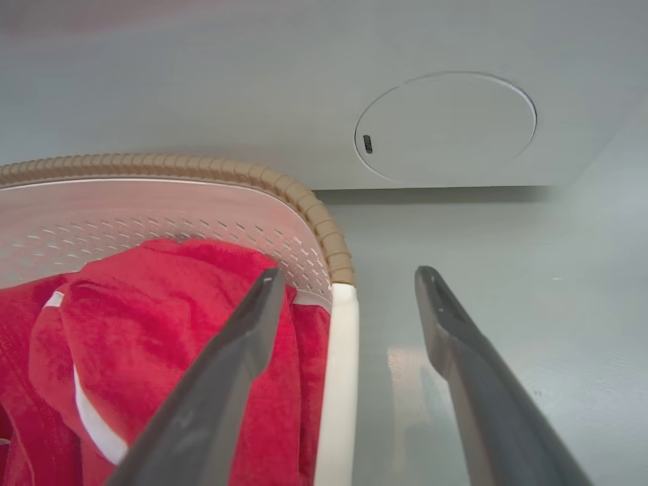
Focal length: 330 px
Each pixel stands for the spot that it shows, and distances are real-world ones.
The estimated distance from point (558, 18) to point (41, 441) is 30 cm.
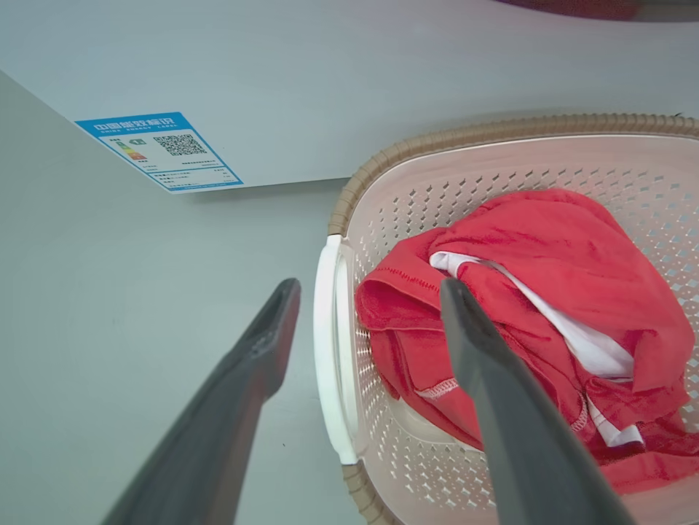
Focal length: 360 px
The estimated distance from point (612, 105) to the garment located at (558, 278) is 13 cm.
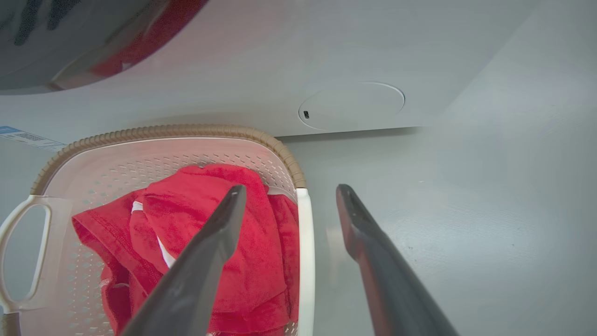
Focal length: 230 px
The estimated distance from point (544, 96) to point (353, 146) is 25 cm.
